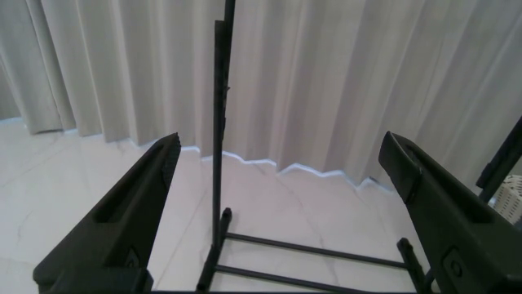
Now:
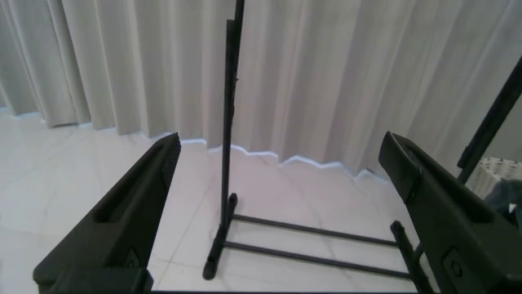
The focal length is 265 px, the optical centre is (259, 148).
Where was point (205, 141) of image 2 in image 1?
[198, 149]
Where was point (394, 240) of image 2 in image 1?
[402, 261]
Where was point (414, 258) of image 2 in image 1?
[425, 283]
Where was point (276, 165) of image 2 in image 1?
[274, 174]
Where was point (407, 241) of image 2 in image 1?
[416, 261]
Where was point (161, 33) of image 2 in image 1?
[150, 33]
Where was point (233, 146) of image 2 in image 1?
[228, 154]
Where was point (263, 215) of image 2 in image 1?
[259, 232]
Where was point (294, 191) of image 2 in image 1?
[292, 204]
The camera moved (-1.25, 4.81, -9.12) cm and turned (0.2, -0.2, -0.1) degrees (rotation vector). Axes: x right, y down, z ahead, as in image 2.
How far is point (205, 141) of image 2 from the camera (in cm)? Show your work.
In image 1: (198, 149)
Lens distortion: small
Without the rotation = (198, 149) rotated by (-0.2, 0.2, 0.1) degrees = (199, 150)
Shift in y = 150 − 141 = 9 px, too small to triangulate
Depth by eye ≈ 154.9 cm
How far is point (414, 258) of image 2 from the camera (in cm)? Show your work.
In image 1: (425, 283)
Lens distortion: small
Without the rotation = (425, 283) rotated by (-0.2, 0.2, 0.1) degrees = (426, 285)
Shift in y = 285 − 258 = 27 px
Pixels from centre = 285 − 148 = 137 px
Depth = (focal length × move down − pixels from centre × move ahead) ÷ shift = (265 × 4.81 − 137 × (-9.12)) ÷ 27 = (1274.65 − (-1249.44)) ÷ 27 = 2524.09 ÷ 27 = 93.5 cm
